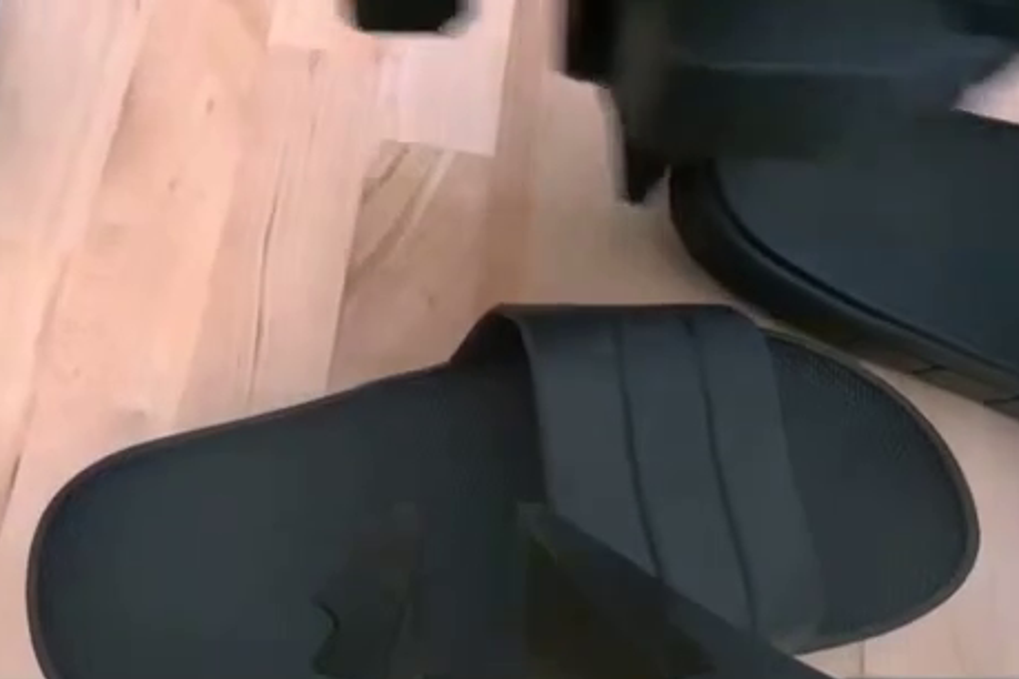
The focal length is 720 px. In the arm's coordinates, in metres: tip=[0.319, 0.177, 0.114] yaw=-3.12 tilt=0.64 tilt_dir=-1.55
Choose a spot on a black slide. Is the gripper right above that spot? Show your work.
Black slide: at (718, 444)
Where the gripper would land: (450, 561)
Offset right in the image ~ 0.070 m
Offset up in the image ~ 0.029 m
Image right, in the arm's axes = (cos(yaw), sin(yaw)) = (cos(-3.12), sin(-3.12)) = (-1.000, -0.022)
Image up, in the arm's axes = (-sin(yaw), cos(yaw)) = (0.022, -1.000)
Move = offset right * image right + offset up * image up = 0.070 * (-1.000, -0.022) + 0.029 * (0.022, -1.000) = (-0.069, -0.031) m
New position = tip + move = (0.319, 0.177) + (-0.069, -0.031) = (0.250, 0.146) m
Length of the move = sqrt((-0.069)**2 + (-0.031)**2) = 0.076 m
Lined up (within 0.02 m)? 0.076 >= 0.02, so no
